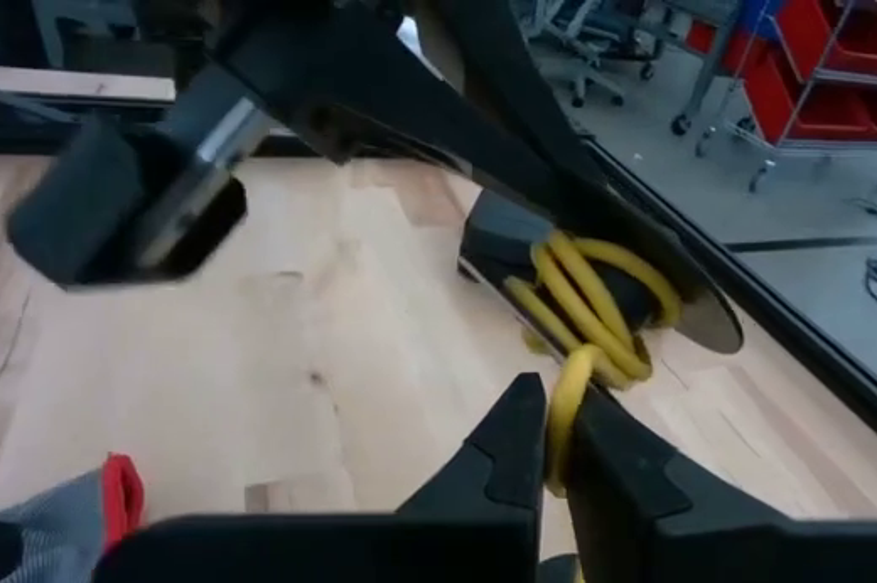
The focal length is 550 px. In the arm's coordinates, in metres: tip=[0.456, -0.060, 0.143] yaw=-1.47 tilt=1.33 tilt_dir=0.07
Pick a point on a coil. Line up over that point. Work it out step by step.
Coil: at (597, 295)
Spot straight below the gripper: below the picture
Offset right in the picture ~ 0.011 m
Offset up in the picture ~ 0.027 m
Picture right, in the arm's axes = (cos(yaw), sin(yaw)) = (cos(-1.47), sin(-1.47)) = (0.101, -0.995)
Picture up, in the arm's axes = (-sin(yaw), cos(yaw)) = (0.995, 0.101)
Move = offset right * picture right + offset up * picture up = 0.011 * (0.101, -0.995) + 0.027 * (0.995, 0.101) = (0.028, -0.008) m
Goal = tip + move = (0.456, -0.060) + (0.028, -0.008) = (0.484, -0.068) m
Distance to move = sqrt(0.028**2 + (-0.008)**2) = 0.029 m
Lined up to begin with (within 0.02 m)? 0.029 >= 0.02, so no
